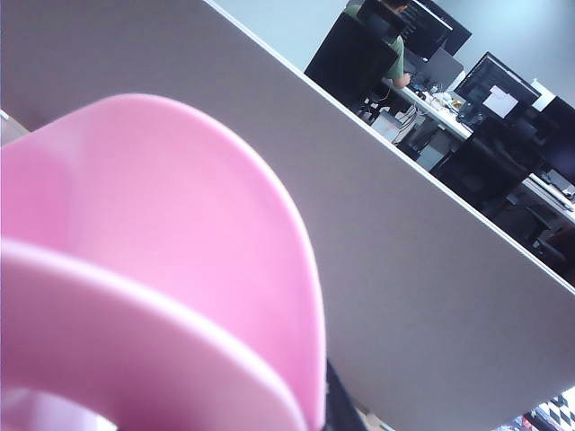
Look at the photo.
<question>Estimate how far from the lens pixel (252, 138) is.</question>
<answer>506 mm</answer>
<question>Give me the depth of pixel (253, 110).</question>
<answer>491 mm</answer>
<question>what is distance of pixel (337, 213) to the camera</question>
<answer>506 mm</answer>
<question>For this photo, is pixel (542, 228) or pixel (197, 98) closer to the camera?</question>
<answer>pixel (197, 98)</answer>
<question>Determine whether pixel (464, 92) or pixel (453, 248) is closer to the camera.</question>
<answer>pixel (453, 248)</answer>
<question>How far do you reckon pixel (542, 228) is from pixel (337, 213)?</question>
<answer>3210 mm</answer>
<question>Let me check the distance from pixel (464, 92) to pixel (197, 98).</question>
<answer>3339 mm</answer>
